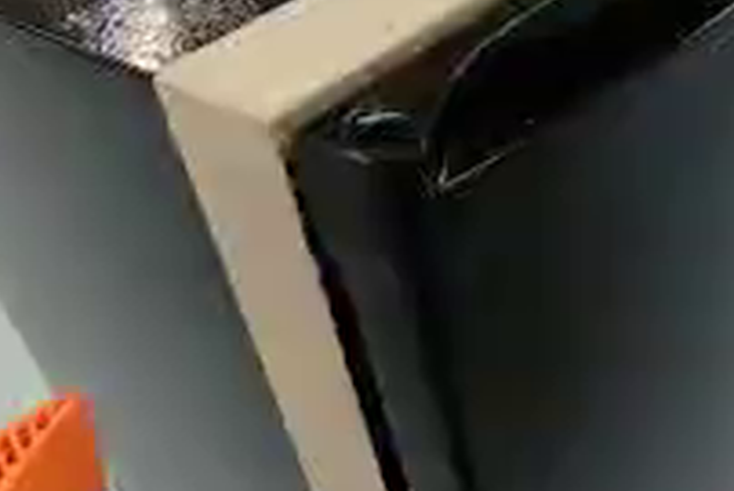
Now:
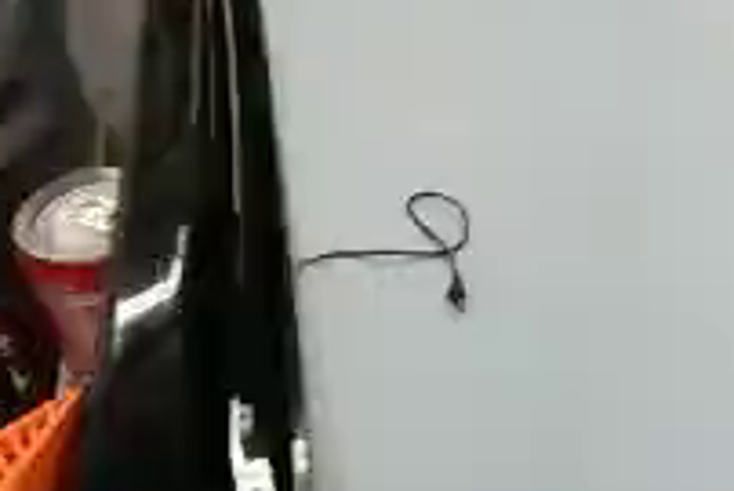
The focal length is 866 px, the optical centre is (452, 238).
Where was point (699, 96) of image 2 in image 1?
out of view
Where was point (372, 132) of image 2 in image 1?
out of view
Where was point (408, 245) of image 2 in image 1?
out of view
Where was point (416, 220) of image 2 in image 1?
out of view
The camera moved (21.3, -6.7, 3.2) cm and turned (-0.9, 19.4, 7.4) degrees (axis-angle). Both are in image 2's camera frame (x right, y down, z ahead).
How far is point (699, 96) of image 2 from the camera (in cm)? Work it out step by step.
In image 1: out of view, so can't triangulate
Estimated depth ≈ 174.1 cm
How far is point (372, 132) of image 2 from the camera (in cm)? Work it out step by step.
In image 1: out of view, so can't triangulate
Estimated depth ≈ 166.1 cm
